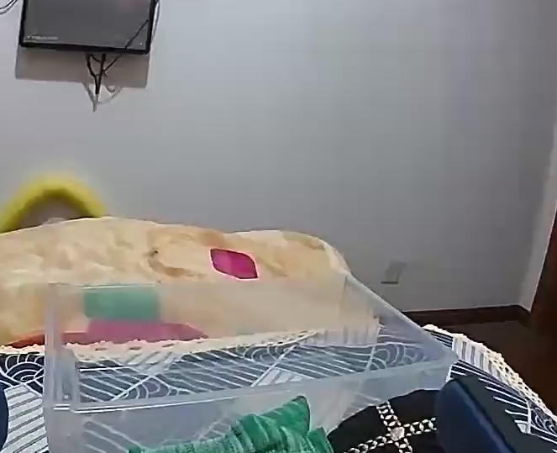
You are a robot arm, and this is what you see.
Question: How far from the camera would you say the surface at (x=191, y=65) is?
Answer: 5.1 feet.

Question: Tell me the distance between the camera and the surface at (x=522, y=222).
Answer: 7.5 feet.

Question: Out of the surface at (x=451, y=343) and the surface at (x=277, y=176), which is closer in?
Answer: The surface at (x=451, y=343).

